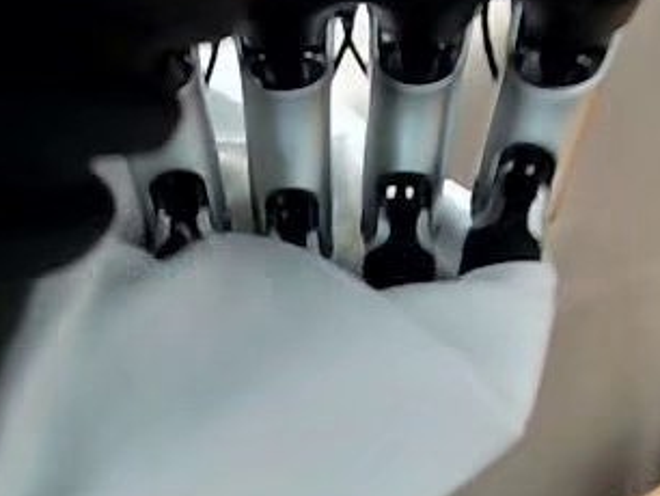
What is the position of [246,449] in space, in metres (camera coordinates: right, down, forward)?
(-0.015, 0.037, 0.119)

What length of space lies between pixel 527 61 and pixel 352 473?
78 millimetres

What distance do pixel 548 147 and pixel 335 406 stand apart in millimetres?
62

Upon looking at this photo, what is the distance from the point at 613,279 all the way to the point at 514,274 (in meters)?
0.285

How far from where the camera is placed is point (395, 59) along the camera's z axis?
10.9 cm

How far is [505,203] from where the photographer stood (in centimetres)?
13.5

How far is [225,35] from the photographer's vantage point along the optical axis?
72 millimetres

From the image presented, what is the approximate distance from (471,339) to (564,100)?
0.149ft

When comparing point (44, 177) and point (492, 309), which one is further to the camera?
point (492, 309)

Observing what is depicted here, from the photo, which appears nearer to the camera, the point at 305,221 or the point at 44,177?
the point at 44,177

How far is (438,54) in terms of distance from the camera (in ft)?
0.359

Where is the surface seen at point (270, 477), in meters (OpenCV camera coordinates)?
(-0.011, 0.043, 0.121)

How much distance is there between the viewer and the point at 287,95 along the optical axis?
12.0 cm

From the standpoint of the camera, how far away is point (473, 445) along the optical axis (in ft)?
0.427

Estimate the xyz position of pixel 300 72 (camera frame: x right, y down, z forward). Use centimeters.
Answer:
(-0.5, -2.8, 11.8)

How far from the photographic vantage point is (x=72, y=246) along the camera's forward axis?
7.2cm

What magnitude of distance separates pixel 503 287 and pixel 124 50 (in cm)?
9.2

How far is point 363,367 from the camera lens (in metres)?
0.124

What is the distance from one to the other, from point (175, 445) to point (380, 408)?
1.51 inches

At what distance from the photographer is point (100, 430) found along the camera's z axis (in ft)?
0.362
